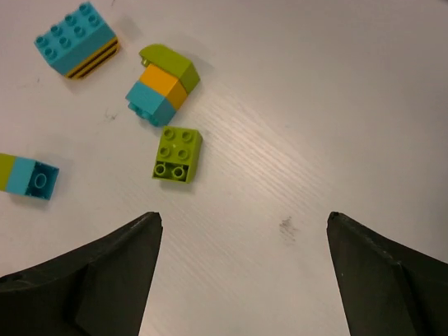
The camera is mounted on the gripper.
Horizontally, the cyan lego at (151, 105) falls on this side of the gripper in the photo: left
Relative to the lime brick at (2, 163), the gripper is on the right.
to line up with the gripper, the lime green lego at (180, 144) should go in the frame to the right.
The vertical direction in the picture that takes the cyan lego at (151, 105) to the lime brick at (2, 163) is down.
